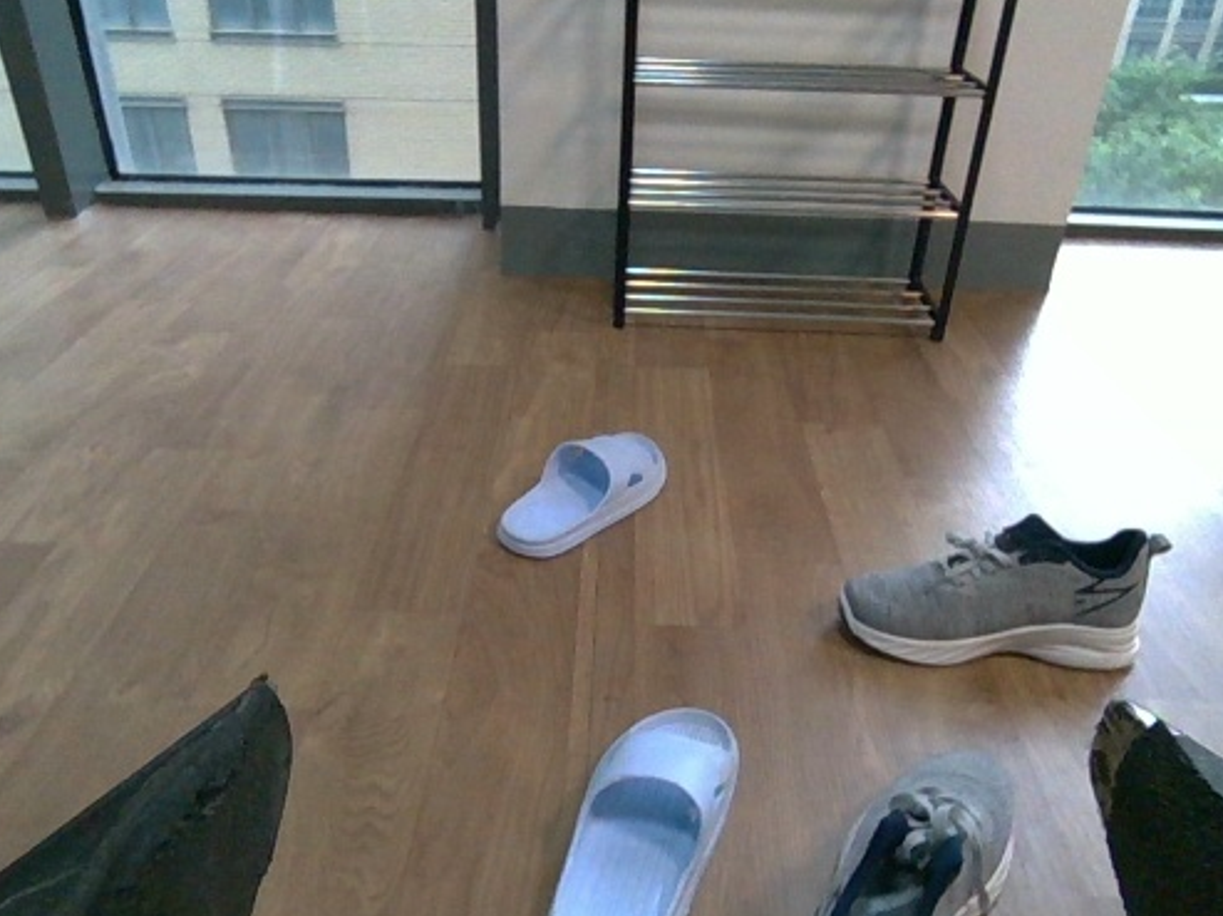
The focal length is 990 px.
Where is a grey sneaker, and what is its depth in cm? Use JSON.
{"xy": [1028, 592], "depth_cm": 83.4}
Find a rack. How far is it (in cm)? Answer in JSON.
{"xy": [675, 294], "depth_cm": 158.9}
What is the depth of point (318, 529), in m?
1.03
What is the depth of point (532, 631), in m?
0.89
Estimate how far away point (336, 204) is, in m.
1.98
